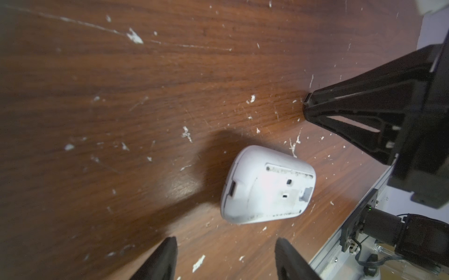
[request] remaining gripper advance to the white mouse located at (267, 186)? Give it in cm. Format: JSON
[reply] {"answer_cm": 2.9}
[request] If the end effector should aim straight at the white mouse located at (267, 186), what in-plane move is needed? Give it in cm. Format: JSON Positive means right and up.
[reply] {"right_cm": 3.1, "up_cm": 1.4}
